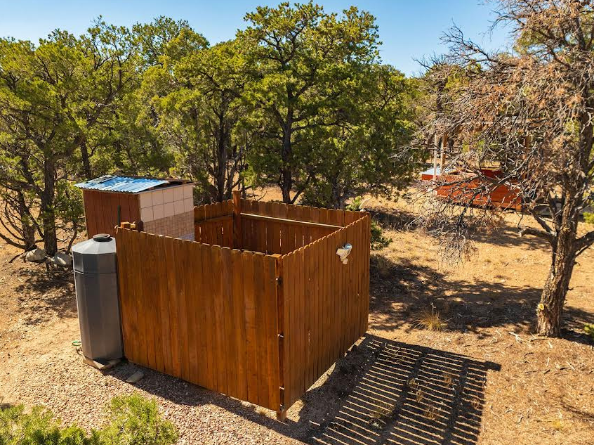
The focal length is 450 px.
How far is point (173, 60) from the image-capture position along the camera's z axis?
1392 centimetres

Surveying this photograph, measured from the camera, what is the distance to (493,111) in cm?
667

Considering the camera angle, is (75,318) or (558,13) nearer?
(558,13)

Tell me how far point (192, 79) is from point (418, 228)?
730 cm

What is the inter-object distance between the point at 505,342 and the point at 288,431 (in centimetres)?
448

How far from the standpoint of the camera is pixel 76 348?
768cm

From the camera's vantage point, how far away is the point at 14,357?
24.9ft

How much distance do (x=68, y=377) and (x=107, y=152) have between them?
7644mm

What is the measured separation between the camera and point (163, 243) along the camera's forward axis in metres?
6.25

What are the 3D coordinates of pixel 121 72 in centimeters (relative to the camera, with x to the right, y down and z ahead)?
(-487, -417, 1255)

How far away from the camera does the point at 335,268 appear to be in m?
6.92

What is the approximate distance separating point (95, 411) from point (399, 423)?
13.6 ft

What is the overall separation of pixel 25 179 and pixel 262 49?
22.5 feet

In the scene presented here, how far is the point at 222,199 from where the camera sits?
13422mm

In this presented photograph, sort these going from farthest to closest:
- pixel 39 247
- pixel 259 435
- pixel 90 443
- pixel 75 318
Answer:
pixel 39 247
pixel 75 318
pixel 259 435
pixel 90 443

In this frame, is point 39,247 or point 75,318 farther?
point 39,247

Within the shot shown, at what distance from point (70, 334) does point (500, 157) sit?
8289mm

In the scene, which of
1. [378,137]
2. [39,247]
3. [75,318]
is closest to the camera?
[75,318]

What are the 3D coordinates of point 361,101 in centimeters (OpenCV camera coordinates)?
(161, -303, 1124)

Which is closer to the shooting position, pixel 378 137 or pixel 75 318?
pixel 75 318

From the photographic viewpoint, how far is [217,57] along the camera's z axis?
11518mm

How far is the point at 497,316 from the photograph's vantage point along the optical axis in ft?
29.8

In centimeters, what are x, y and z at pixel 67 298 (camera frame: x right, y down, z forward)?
(-519, 172, 1011)
